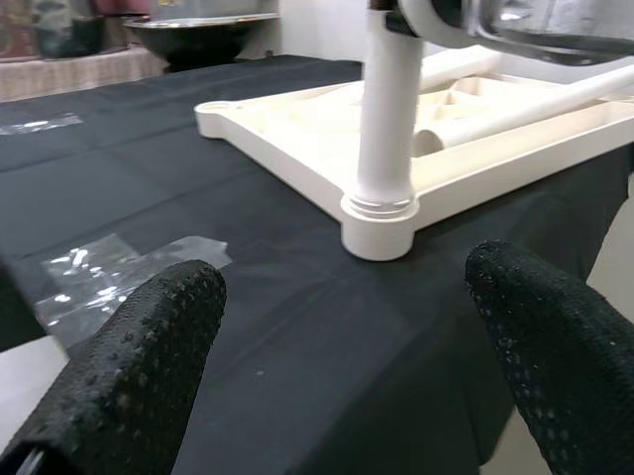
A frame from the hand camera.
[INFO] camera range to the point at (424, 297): 25.1 cm
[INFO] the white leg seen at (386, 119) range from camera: 24.3 cm
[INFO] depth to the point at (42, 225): 33.7 cm
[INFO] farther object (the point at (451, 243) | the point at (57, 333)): The point at (451, 243)
